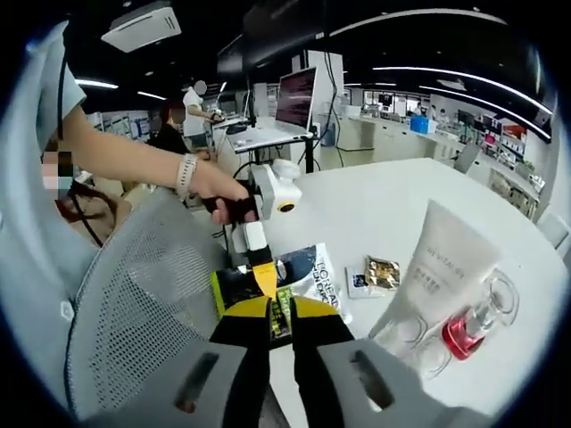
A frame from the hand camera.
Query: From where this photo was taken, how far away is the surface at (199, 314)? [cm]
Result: Maybe 19.3 cm.
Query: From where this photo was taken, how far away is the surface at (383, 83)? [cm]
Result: Maybe 380.6 cm.
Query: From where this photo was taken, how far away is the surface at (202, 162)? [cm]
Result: Maybe 23.9 cm.
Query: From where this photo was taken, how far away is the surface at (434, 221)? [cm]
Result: Maybe 8.5 cm.
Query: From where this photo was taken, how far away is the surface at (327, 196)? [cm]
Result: Maybe 48.3 cm.
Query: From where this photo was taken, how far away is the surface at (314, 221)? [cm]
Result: Maybe 39.3 cm.
